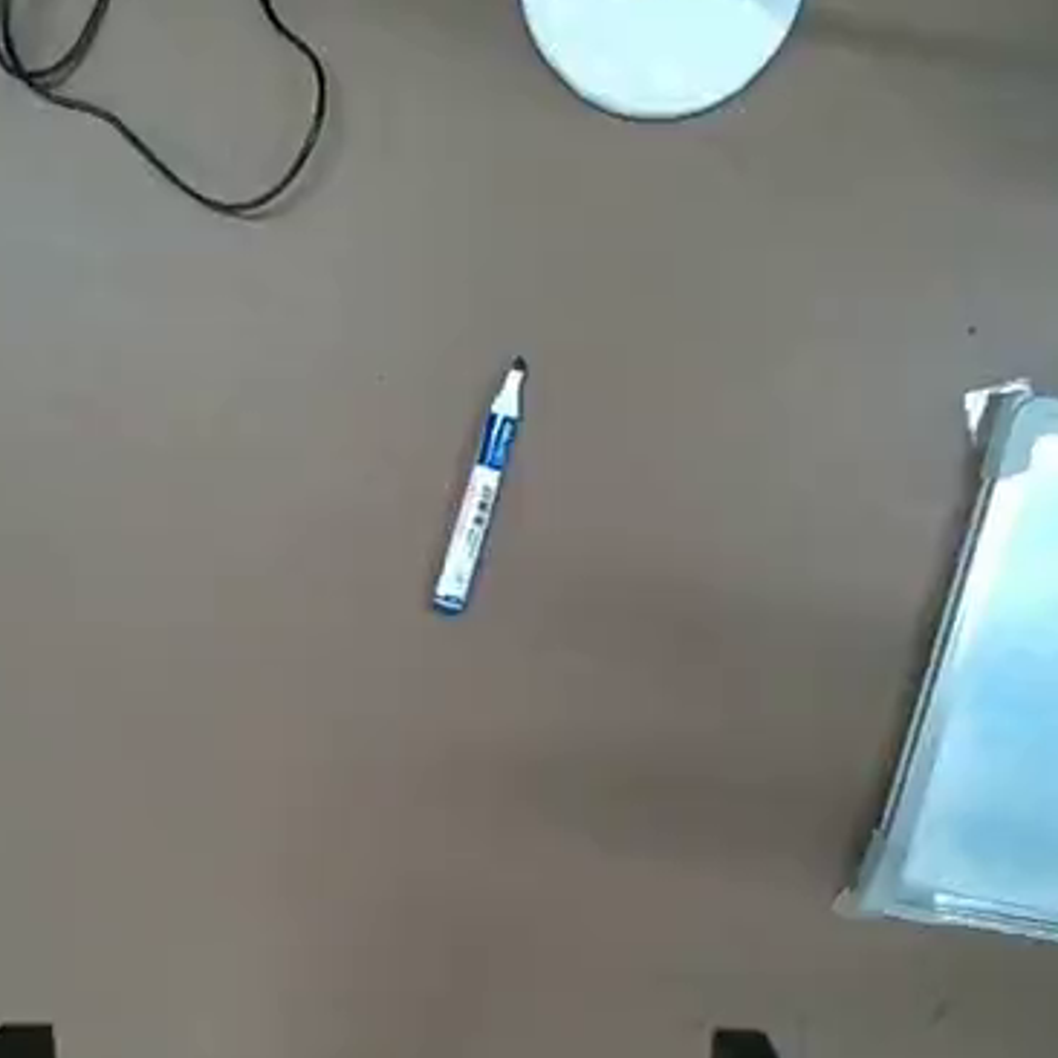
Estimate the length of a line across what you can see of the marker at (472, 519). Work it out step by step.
Physical size ≈ 13.7 cm
Endpoints: (445, 613), (521, 359)
Apparent size = √((521 - 445)² + (613 - 359)²) = 265 px
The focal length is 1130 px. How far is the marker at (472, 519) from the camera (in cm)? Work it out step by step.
Distance from the camera = focal length · physical size / apparent size = 1130 · 13.7 / 265 = 58.4 cm
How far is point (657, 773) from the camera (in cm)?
63.2
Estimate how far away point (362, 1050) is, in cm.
66.3
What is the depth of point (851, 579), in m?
0.612
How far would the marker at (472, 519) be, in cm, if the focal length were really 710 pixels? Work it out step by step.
Distance from the camera = focal length · physical size / apparent size = 710 · 13.7 / 265 = 36.7 cm
